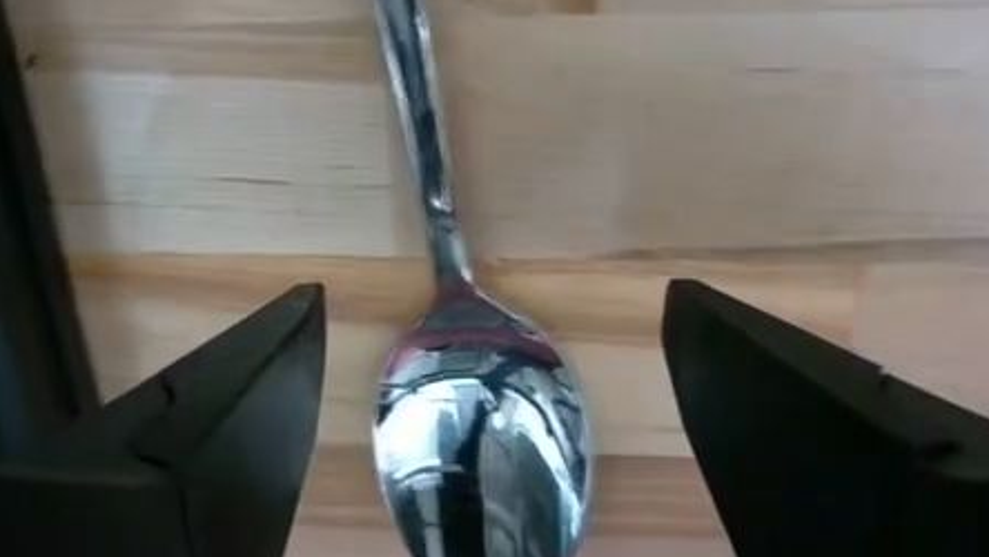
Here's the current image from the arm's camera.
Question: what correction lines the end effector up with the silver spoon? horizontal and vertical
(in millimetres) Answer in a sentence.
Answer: Relative to where the gripper currently aims, the silver spoon lies 1 millimetre to the left and 29 millimetres down.

